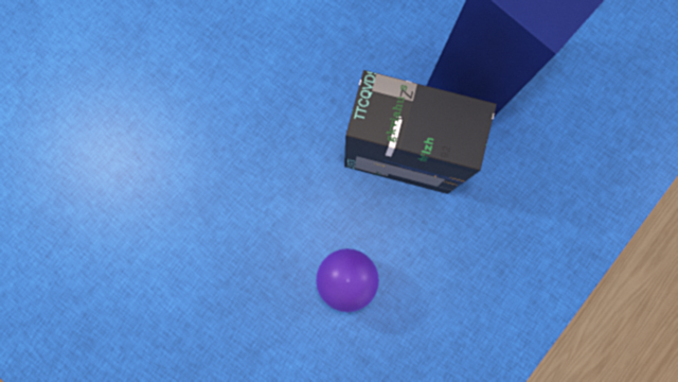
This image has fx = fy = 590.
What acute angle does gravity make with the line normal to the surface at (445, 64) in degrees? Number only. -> 90
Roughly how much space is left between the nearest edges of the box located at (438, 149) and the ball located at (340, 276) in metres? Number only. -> 0.089
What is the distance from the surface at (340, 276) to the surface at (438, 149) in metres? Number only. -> 0.168
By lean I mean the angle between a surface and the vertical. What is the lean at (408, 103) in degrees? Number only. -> 90
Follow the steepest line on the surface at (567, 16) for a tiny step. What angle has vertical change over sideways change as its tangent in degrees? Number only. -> 0
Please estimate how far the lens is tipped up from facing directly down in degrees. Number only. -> 8
